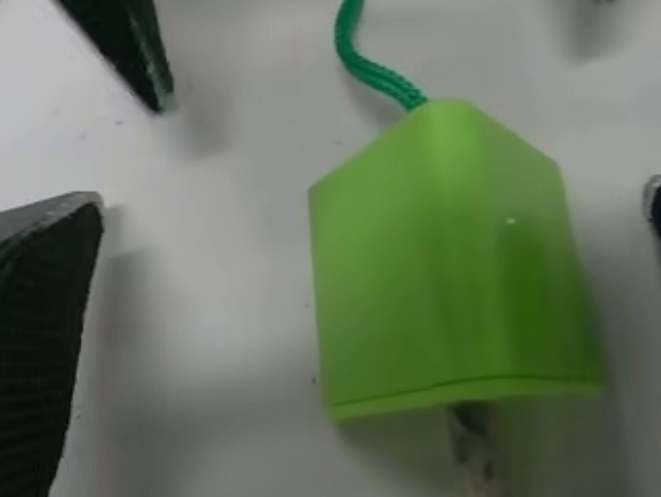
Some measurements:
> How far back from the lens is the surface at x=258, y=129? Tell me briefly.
The surface at x=258, y=129 sits about 10.8 cm away.
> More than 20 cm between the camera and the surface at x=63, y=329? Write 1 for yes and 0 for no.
0
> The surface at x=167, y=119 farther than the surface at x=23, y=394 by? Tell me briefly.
The surface at x=167, y=119 is 3.3 cm farther back.
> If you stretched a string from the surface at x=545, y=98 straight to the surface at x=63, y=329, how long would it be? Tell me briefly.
Just about 6.6 cm.
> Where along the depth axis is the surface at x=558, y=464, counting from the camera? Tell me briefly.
Depth: 9.6 cm.
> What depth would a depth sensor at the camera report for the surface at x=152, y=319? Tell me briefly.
About 10.4 cm.
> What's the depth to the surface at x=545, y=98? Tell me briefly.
10.6 cm or so.
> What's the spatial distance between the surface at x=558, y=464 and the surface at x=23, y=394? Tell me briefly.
Roughly 5.9 cm in a straight line.
